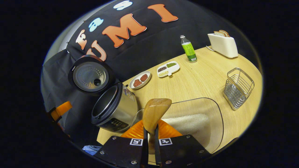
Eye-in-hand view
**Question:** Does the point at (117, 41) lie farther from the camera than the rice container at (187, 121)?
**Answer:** Yes.

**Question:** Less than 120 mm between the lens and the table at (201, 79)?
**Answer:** No.

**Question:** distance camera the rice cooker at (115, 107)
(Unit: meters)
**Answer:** 0.210

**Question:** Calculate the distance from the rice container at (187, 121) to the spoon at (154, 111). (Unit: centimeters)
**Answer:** 17.5

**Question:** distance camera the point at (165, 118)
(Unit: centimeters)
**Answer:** 24.3

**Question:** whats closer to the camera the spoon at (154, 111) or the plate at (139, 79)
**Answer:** spoon

